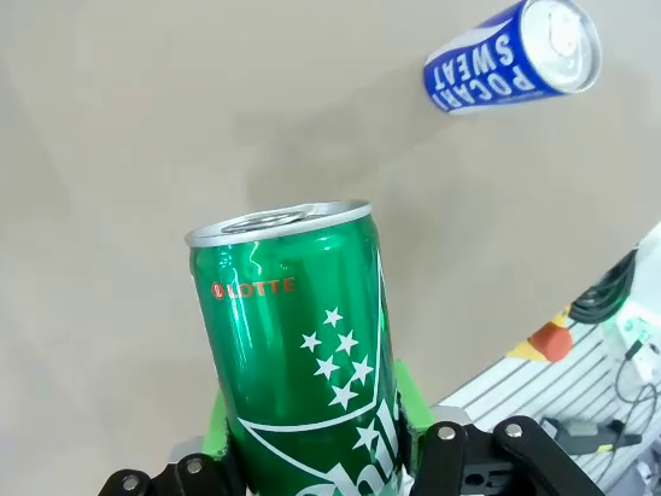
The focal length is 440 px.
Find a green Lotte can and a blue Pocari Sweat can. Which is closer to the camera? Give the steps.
Green Lotte can: pixel (290, 282), depth ≈ 9.5 cm
Blue Pocari Sweat can: pixel (536, 51), depth ≈ 16.0 cm
Comparison: 9.5 < 16.0
Closer: green Lotte can
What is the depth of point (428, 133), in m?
0.294
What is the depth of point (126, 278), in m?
0.299
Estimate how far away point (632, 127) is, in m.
0.304
